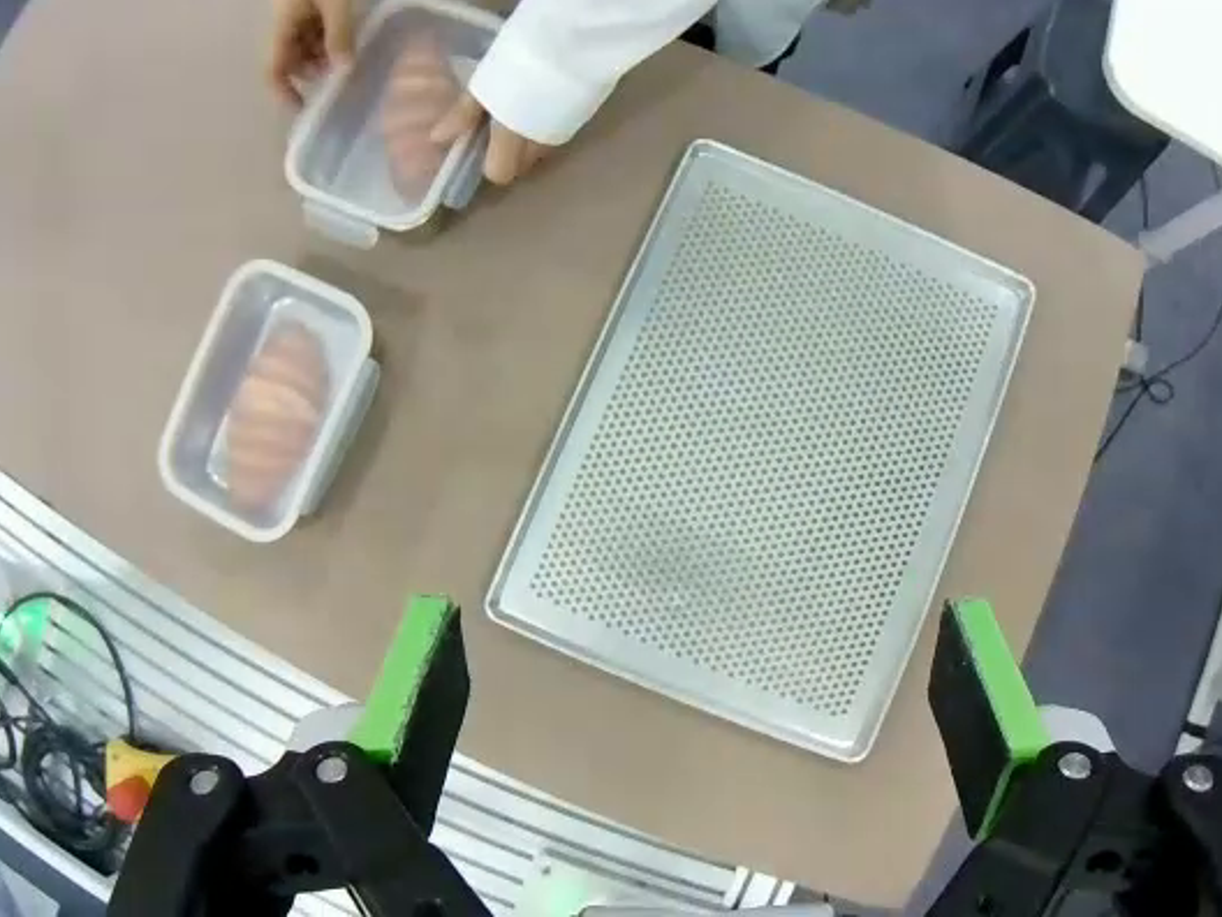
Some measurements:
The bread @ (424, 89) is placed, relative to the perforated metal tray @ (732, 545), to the left in this shot.
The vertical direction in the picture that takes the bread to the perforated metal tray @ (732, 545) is down.
